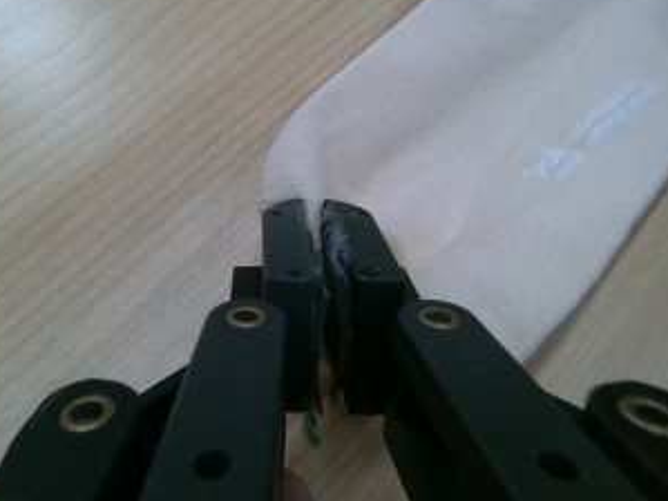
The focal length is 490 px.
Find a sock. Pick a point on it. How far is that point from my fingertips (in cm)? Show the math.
Where the fingertips would meet: at (305, 267), depth ≈ 11.4 cm
Sock: at (506, 135), depth ≈ 12.7 cm
Forward = object depth − fingertip depth = 12.7 − 11.4 = 1.3 cm
Right of the fingertips ≈ 5.4 cm
Down from the fingertips ≈ -3.4 cm
Distance = √(forward² + right² + down²) = √(1.3² + 5.4² + (-3.4)²) = 6.5 cm
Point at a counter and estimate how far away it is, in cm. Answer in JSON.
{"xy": [14, 168], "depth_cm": 13.6}
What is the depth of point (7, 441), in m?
0.104
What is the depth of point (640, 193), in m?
0.123
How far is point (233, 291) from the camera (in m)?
0.089
